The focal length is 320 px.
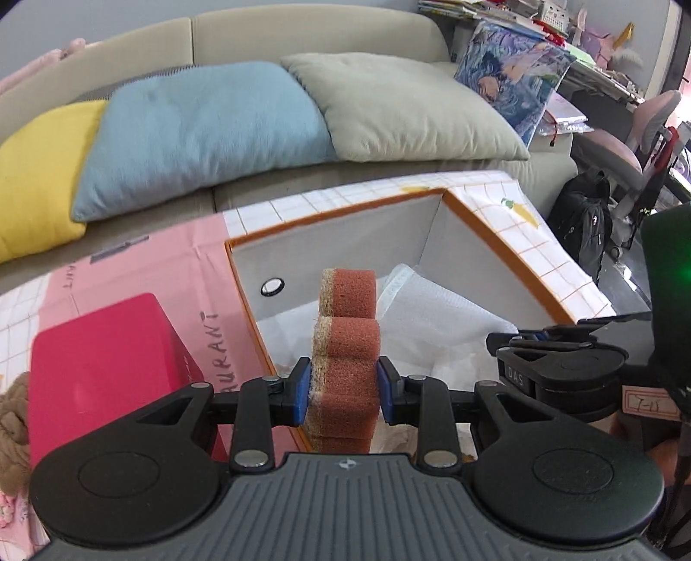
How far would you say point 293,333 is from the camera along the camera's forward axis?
31.6 cm

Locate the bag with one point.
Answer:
(436, 311)

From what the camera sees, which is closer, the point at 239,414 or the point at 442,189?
the point at 239,414

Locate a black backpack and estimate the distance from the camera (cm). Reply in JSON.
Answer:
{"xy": [583, 220], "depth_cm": 68.8}

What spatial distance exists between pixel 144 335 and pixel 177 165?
1.019ft

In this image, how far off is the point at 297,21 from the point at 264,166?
0.816m

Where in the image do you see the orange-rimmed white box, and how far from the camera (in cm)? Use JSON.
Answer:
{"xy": [328, 216], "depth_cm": 25.9}

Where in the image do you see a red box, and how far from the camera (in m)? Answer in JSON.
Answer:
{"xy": [108, 363], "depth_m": 0.155}

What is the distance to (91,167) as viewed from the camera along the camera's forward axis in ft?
1.127

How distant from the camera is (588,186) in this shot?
0.739 metres

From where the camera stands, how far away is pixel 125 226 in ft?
1.315

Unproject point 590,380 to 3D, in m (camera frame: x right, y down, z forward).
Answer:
(0.093, 0.035, 0.094)

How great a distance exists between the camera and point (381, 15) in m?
0.897

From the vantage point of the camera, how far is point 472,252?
11.66 inches

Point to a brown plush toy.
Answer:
(11, 427)

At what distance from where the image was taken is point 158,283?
0.338 meters

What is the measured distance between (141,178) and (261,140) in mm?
184

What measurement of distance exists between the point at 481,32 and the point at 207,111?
807 mm

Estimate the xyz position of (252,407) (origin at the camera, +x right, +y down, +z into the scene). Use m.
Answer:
(-0.027, 0.033, 0.083)

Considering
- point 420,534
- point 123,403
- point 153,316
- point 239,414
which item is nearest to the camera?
point 420,534

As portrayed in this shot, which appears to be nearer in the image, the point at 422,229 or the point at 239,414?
the point at 239,414

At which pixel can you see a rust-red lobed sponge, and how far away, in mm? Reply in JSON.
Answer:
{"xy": [346, 345], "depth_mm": 146}

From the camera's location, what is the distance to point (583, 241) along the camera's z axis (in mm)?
711
